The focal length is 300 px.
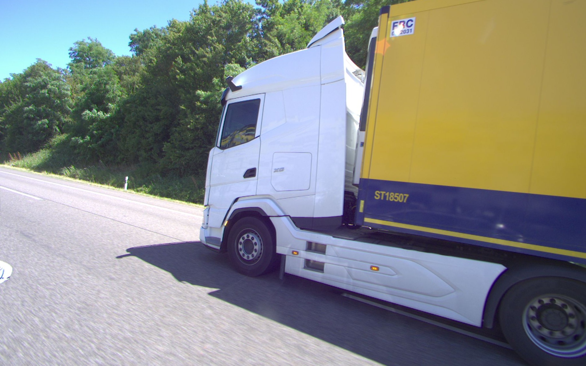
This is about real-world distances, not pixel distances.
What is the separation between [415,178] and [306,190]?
1.55 meters

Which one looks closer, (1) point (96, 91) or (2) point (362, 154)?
(2) point (362, 154)

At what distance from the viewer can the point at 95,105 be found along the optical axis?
34152 mm

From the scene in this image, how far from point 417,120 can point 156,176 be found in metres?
25.5

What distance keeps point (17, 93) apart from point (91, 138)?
1391 inches

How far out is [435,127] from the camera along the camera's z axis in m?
3.65

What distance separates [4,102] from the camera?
53.0 meters

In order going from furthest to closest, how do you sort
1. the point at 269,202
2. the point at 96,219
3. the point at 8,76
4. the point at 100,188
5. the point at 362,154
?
1. the point at 8,76
2. the point at 100,188
3. the point at 96,219
4. the point at 269,202
5. the point at 362,154

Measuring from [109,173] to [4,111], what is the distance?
39.6 metres

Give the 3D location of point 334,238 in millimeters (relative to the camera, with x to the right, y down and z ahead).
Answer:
(564, 638, 4259)

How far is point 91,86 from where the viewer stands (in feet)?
114

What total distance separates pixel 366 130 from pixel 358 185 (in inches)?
29.2

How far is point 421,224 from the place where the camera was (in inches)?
144

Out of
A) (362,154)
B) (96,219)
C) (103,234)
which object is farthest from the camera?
(96,219)

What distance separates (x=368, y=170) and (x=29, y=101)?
56.8 metres

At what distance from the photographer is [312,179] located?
4.53 meters

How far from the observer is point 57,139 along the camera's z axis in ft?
137

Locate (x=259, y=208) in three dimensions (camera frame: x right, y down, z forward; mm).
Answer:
(-583, 281, 5027)

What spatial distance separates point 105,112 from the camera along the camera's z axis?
114ft

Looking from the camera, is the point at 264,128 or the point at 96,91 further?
the point at 96,91

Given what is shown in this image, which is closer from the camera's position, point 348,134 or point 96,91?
point 348,134

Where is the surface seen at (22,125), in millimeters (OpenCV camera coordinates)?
(-38072, -8863, 42222)

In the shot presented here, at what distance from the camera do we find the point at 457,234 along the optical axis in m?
3.42
